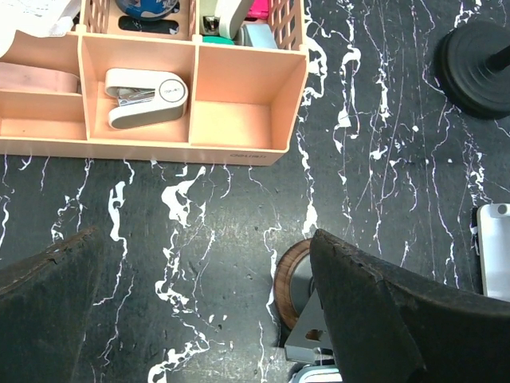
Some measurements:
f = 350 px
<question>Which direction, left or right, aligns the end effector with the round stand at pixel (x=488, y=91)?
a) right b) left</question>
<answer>a)</answer>
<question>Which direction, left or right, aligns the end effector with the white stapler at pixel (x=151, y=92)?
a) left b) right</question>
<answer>a)</answer>
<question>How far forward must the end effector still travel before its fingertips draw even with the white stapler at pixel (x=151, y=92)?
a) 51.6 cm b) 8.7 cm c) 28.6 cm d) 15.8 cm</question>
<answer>d)</answer>
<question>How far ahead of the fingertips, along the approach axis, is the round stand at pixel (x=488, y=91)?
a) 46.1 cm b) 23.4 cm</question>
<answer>b)</answer>
